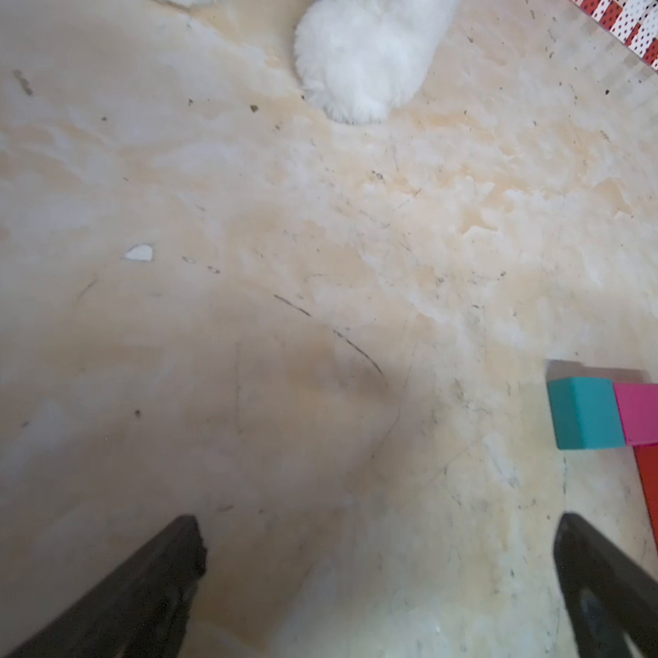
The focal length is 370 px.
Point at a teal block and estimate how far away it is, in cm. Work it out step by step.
Location: (586, 421)
Endpoints: (552, 419), (618, 408)
Size in pixels = √((618 − 552)² + (419 − 408)²) = 67 px
Real size ≈ 3.2 cm
Depth = focal length × real size / size in pixels = 370 × 3.2 / 67 = 17.7 cm
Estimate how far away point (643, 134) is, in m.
0.327
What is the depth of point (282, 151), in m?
0.146
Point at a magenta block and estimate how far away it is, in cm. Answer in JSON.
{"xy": [649, 403], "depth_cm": 19.1}
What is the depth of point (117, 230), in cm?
11.1
